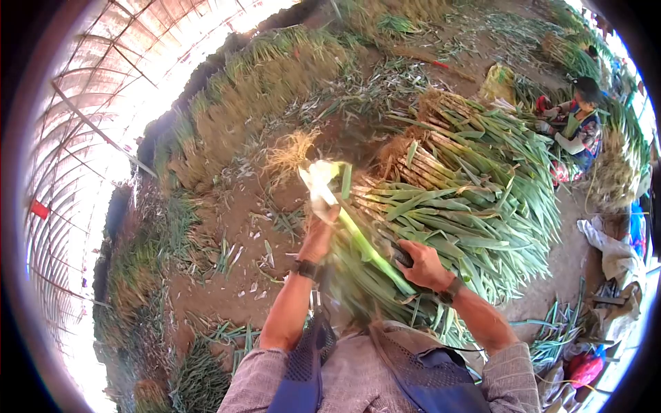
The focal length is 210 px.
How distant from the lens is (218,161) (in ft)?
7.440

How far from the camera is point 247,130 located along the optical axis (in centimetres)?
231.0

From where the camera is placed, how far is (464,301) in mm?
370

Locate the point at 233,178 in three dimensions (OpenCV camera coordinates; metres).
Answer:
(-1.344, -0.377, 2.270)

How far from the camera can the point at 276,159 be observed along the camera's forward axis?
386mm

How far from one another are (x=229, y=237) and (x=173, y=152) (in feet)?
4.866

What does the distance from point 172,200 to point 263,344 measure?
2.861m

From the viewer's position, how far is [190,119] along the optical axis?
1.922m

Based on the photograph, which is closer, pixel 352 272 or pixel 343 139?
pixel 352 272

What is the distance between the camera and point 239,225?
1977 mm

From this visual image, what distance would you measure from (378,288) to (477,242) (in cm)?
39.0

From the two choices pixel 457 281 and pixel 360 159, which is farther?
pixel 360 159

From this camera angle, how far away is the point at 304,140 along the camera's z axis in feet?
1.350

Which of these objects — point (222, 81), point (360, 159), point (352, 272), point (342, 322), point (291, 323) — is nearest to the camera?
point (291, 323)

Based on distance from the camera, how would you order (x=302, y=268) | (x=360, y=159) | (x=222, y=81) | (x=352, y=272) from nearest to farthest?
(x=302, y=268), (x=352, y=272), (x=360, y=159), (x=222, y=81)

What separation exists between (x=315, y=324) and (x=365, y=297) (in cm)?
42.3

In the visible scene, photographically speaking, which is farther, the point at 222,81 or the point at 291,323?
the point at 222,81

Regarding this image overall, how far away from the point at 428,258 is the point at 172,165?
2.983 meters

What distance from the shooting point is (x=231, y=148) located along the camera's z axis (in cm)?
234.2

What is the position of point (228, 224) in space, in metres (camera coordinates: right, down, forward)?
(-1.250, 0.155, 2.026)

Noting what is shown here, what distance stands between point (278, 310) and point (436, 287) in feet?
1.130

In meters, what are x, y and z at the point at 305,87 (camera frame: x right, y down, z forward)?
(-0.495, -1.528, 2.291)

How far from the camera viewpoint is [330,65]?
224.7 cm
